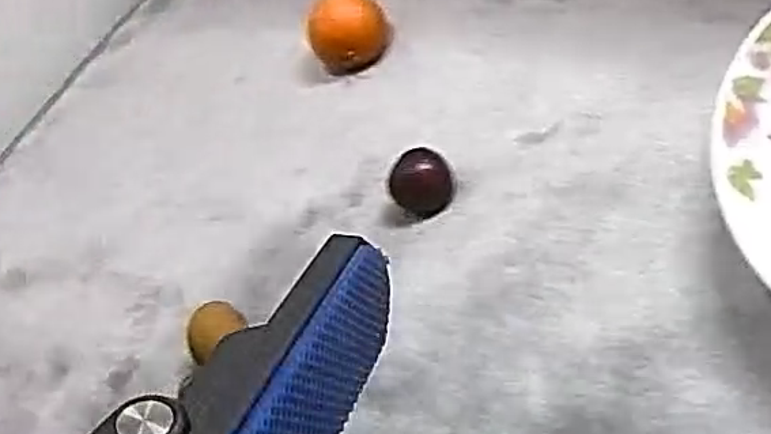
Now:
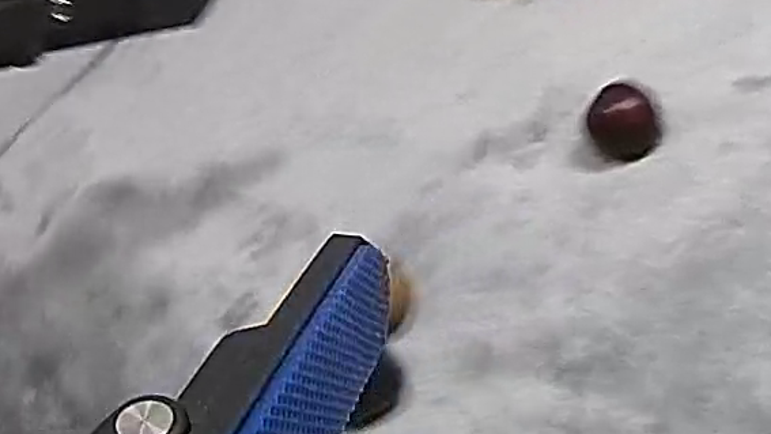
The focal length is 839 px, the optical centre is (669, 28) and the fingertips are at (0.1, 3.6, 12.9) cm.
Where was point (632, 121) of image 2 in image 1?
[428, 181]
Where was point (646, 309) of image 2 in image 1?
[441, 340]
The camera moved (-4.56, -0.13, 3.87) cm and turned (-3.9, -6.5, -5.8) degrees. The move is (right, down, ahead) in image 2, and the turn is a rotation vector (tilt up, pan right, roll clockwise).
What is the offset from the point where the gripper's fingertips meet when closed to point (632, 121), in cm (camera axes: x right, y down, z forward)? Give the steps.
Same point in image 1: (428, 181)
Lens distortion: too large to triangulate
Estimated depth ≈ 25.2 cm
Right of the camera = (x - centre x) × depth / focal length = (632 - 669) × 25.2 / 839 = -1.1 cm
Down from the camera = (y - centre y) × depth / focal length = (121 - 28) × 25.2 / 839 = 2.8 cm
Offset = (right, down, depth) - fingertips = (-1.1, 2.8, 25.2) - (0.1, 3.6, 12.9) = (-1.2, -0.8, 12.3) cm
Between the fingers? no
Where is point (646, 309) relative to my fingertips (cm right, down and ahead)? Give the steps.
Same point in image 1: (441, 340)
Lens distortion: too large to triangulate
Estimated depth ≈ 21.4 cm
Right of the camera ≈ -0.6 cm
Down from the camera ≈ 7.5 cm
Offset = (right, down, depth) - fingertips = (-0.6, 7.5, 21.4) - (0.1, 3.6, 12.9) = (-0.7, 3.9, 8.5) cm
Between the fingers? no
